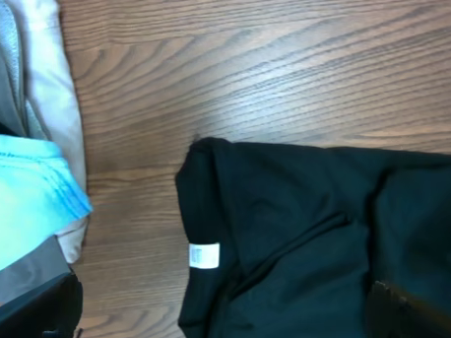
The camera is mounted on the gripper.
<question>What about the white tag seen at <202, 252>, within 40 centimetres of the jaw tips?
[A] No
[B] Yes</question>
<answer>B</answer>
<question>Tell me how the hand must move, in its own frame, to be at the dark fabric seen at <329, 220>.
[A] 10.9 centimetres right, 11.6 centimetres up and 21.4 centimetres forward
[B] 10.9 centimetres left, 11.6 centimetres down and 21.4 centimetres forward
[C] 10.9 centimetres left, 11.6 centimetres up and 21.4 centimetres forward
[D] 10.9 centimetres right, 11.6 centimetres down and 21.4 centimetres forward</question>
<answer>D</answer>
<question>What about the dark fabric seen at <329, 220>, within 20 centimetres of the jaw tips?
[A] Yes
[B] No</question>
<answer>B</answer>
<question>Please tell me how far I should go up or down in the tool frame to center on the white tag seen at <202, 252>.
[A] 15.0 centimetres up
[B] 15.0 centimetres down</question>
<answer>B</answer>
